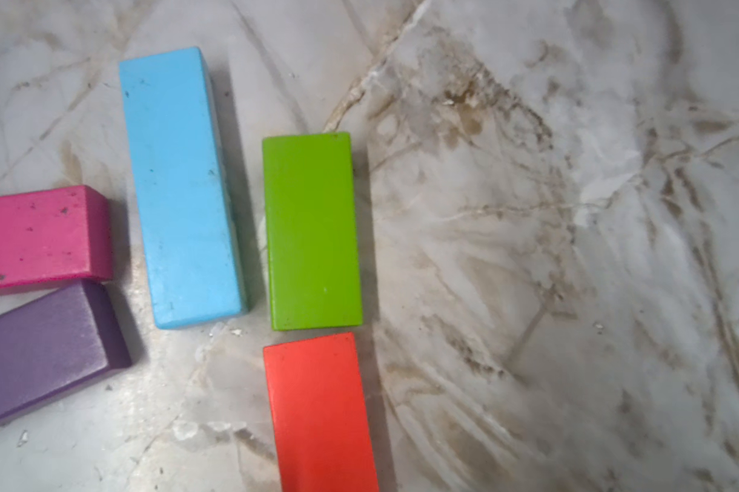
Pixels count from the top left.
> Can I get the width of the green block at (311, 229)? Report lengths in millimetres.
I'd put it at 29 millimetres.
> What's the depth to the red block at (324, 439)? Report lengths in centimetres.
About 12.6 centimetres.
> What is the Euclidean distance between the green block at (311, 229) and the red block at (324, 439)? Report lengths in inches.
roughly 2.4 inches
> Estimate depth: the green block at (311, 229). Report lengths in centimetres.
About 13.1 centimetres.
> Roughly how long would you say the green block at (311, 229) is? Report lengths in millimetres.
59 millimetres, roughly.
